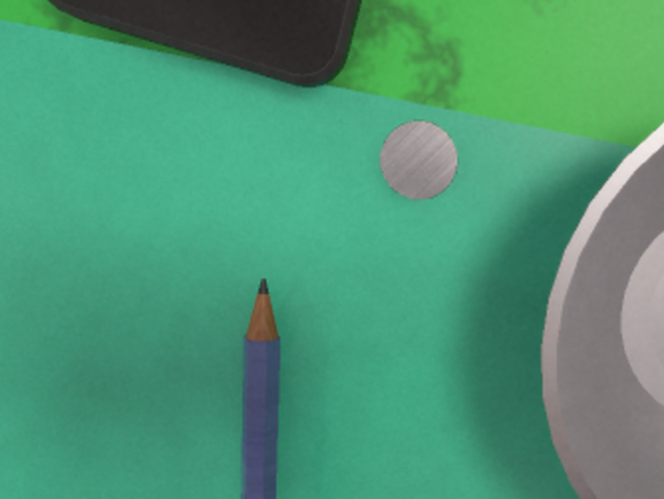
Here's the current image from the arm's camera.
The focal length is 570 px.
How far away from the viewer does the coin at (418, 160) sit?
Close to 14.4 centimetres.
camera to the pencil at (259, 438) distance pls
15.3 centimetres, roughly.
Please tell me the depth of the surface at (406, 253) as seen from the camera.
14.9 centimetres from the camera.
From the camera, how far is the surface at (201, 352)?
Roughly 16.3 centimetres from the viewpoint.
